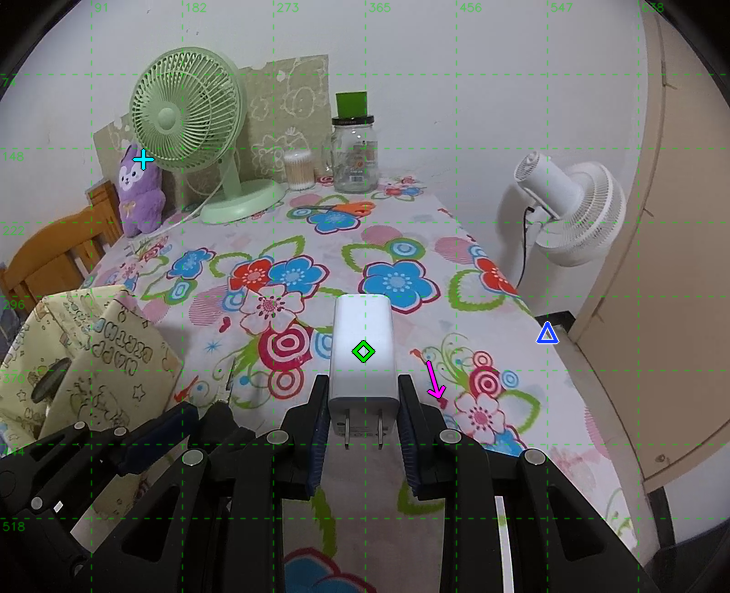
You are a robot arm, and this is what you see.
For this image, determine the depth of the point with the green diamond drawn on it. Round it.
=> 11 cm
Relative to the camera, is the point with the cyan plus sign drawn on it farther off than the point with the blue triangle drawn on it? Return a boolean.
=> false
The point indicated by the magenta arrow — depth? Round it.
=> 19 cm
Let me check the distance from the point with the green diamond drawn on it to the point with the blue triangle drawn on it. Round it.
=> 135 cm
